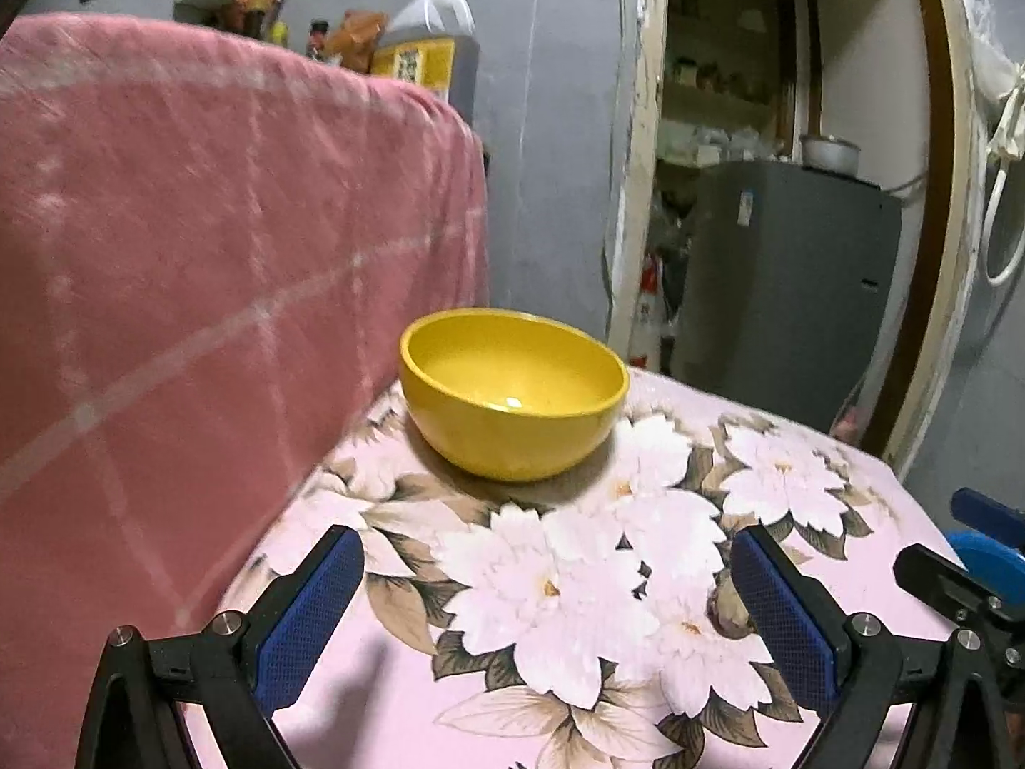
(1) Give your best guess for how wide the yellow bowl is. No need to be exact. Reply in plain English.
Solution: Side to side, the width of the yellow bowl is about 116 millimeters.
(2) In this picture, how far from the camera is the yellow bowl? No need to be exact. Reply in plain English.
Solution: In this image, the depth of the yellow bowl is roughly 208 millimeters.
